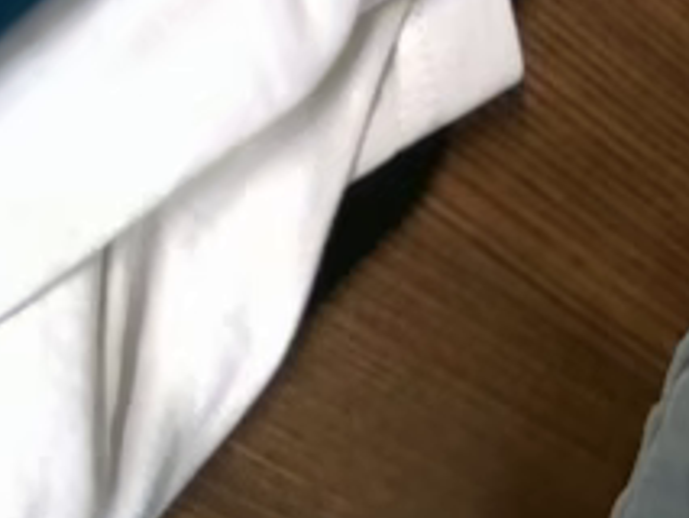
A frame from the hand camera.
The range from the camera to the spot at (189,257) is 183 millimetres.
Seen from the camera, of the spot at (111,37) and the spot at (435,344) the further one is the spot at (435,344).
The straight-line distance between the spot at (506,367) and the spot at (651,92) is 61 millimetres.
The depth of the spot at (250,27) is 160 millimetres.
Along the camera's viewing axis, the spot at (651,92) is 200 millimetres out.
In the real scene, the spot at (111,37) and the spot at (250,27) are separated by 21 millimetres, point to point.
